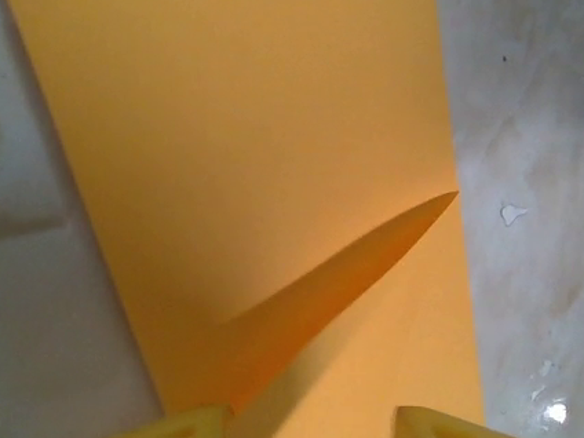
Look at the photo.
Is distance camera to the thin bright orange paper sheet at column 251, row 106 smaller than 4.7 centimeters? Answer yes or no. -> no
